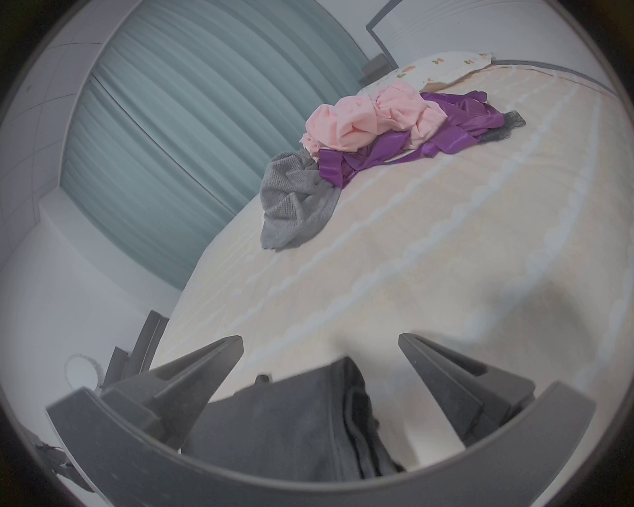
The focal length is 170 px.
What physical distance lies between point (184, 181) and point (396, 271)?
1.771 m

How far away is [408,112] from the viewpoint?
181 mm

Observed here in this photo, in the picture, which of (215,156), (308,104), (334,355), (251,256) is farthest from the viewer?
(215,156)

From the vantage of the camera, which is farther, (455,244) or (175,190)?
(175,190)

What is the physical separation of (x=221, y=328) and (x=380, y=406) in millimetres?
289

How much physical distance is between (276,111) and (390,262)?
142.9 centimetres

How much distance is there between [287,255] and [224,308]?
0.183m

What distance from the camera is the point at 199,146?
3.517 feet

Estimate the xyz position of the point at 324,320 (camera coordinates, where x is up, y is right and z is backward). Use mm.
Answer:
(-60, 7, -149)

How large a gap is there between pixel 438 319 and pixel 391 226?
10.2cm

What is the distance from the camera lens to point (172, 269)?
5.812ft

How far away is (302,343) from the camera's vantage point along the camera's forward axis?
0.148 meters

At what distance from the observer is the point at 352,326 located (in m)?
0.129

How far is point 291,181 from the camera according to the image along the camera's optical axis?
262mm

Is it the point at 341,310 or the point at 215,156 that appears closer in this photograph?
the point at 341,310

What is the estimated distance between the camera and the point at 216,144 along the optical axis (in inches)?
43.09

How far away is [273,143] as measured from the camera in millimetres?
1177

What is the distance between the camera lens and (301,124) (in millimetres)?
1105

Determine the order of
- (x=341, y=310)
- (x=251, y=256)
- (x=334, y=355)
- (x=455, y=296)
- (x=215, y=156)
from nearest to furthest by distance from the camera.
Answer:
(x=455, y=296)
(x=334, y=355)
(x=341, y=310)
(x=251, y=256)
(x=215, y=156)

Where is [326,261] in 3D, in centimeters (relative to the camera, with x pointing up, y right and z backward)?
(-0.9, 1.1, -19.8)

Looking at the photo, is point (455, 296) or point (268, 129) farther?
point (268, 129)

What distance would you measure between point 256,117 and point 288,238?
1.334 meters

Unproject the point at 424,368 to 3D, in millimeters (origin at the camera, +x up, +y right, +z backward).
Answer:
(-54, 51, -63)
